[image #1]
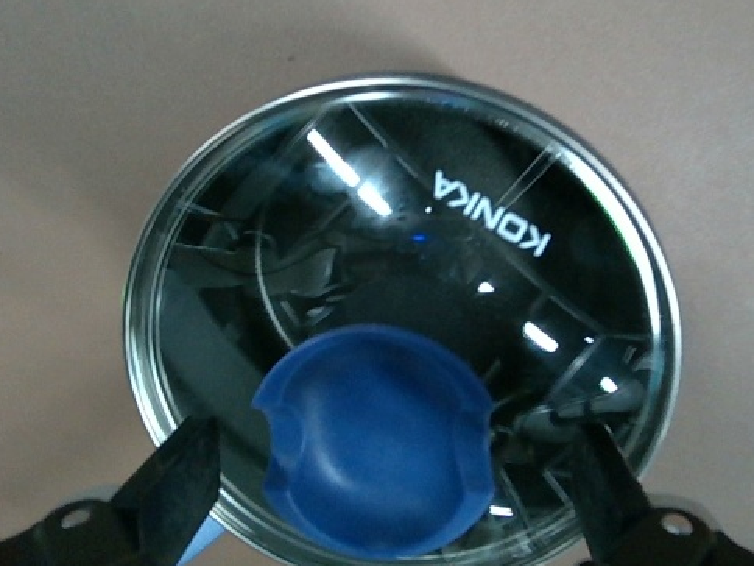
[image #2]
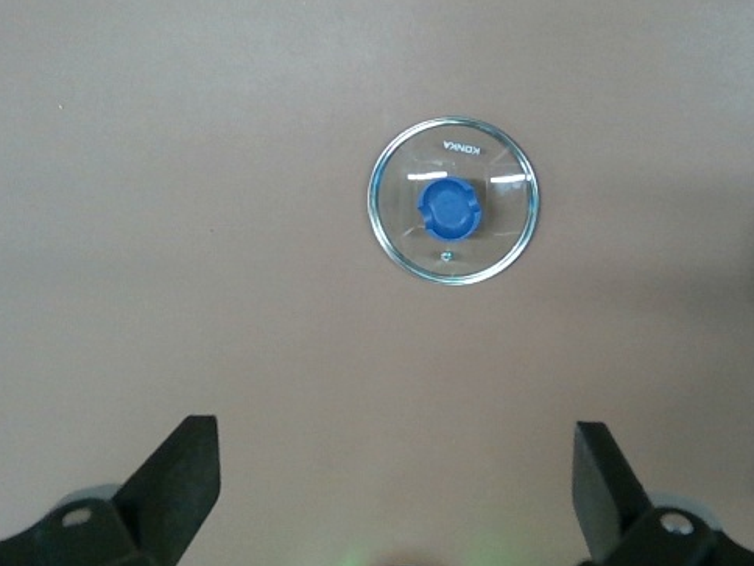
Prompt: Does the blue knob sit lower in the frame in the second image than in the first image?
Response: No

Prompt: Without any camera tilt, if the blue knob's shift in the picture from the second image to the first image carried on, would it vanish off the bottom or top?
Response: Bottom

